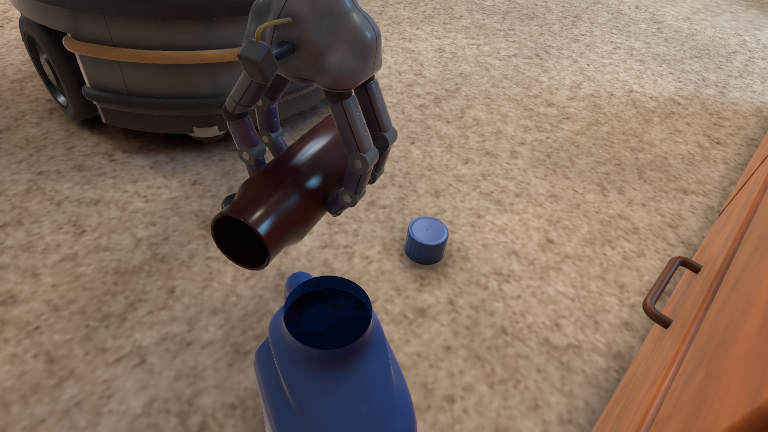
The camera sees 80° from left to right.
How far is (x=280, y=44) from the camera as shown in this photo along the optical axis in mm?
339

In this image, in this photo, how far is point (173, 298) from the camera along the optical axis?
562mm

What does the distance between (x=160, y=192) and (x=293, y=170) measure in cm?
37.9

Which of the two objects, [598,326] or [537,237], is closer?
[598,326]

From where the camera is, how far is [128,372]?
49.0 cm

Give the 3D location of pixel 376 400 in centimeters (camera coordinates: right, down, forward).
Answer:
(-0.4, 10.7, 26.7)

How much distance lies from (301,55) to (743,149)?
3.283ft

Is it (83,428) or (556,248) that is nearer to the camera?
(83,428)

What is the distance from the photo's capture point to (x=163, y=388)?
481mm

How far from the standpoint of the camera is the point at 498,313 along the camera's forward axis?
0.59m

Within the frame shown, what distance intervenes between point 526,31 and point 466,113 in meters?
0.54

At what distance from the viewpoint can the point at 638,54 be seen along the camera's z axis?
1269mm

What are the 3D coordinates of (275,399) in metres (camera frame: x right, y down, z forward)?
(-0.065, 0.110, 0.277)

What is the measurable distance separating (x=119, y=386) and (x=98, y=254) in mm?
200

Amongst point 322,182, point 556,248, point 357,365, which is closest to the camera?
point 357,365

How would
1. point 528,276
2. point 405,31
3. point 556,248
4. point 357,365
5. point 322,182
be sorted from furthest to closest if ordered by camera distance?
point 405,31
point 556,248
point 528,276
point 322,182
point 357,365

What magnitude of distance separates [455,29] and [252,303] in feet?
3.32

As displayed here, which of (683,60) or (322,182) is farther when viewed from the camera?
(683,60)

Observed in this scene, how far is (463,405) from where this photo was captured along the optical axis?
1.634 feet

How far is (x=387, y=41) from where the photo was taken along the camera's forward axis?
117.6 cm

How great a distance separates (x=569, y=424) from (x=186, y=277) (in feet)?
1.58

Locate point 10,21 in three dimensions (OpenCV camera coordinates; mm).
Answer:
(-858, -447, 1060)

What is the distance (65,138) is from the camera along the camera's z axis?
76.8 centimetres
